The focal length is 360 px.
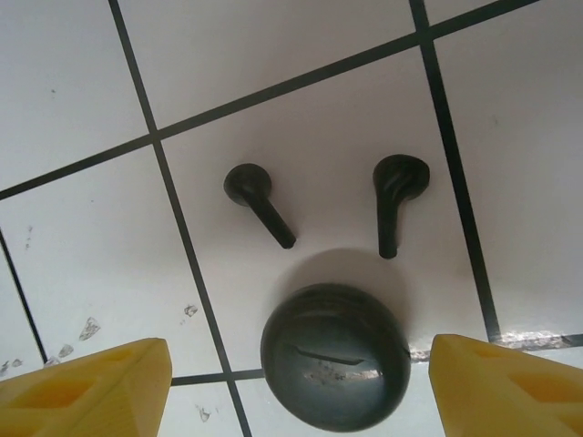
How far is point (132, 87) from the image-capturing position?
0.14 metres

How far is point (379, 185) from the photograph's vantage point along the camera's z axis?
10.8 centimetres

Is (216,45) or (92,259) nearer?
(216,45)

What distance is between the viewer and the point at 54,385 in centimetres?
7.0

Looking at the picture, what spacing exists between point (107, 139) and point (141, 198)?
27mm

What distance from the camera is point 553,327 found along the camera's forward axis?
0.358ft

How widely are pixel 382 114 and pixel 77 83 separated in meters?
0.12

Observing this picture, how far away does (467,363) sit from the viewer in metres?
0.07

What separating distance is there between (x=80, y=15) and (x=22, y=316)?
0.467 ft

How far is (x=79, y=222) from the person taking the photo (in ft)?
0.51

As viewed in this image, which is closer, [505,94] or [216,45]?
[505,94]

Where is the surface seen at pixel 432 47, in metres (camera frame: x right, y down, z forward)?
(0.042, -0.052, 0.106)

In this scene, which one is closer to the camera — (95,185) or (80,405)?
(80,405)

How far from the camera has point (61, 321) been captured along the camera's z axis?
0.17 meters

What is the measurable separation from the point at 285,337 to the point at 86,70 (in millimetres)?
128

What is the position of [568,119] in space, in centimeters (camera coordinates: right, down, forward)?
(7.7, -2.9, 9.9)

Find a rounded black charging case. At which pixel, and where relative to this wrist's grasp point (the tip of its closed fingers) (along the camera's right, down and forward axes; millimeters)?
[334, 356], offset (12, 8, 20)

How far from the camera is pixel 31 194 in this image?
0.528ft
